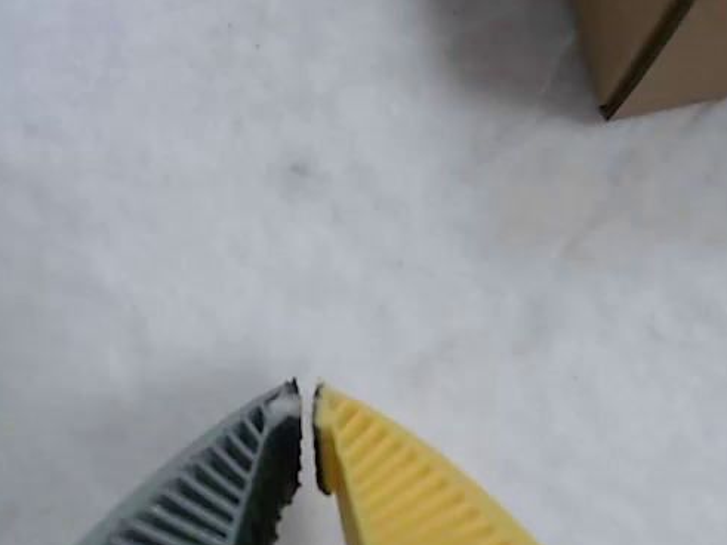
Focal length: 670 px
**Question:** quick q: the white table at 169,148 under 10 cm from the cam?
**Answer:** No

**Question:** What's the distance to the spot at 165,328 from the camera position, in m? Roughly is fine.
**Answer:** Depth: 0.17 m.

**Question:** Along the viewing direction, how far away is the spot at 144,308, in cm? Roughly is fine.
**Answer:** I'd estimate 17 cm.

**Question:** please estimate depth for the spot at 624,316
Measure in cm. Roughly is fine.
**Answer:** It's 16 cm away.

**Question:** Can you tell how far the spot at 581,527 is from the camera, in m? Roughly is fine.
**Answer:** The camera is 0.15 m from the spot at 581,527.

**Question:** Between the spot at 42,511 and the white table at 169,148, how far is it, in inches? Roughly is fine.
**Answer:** About 4 in apart.

